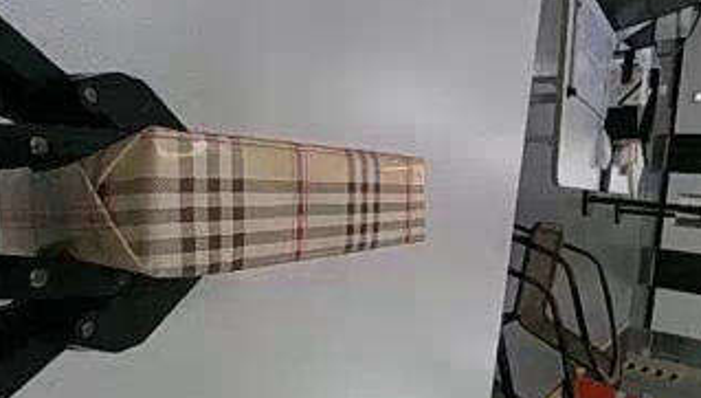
measured depth of the surface at (548,368) ... 405cm
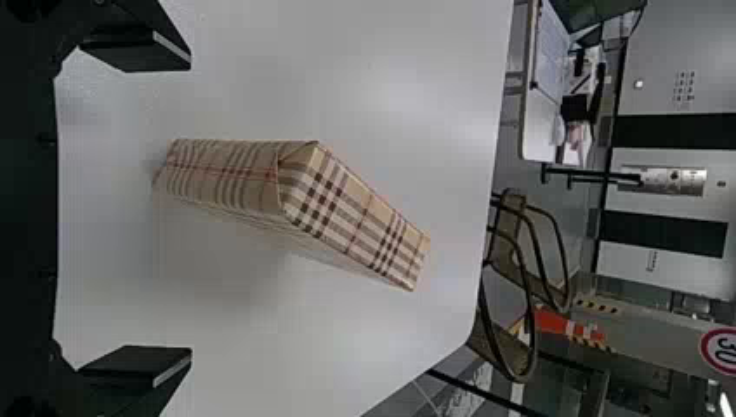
measured depth of the surface at (341,372) ... 35cm
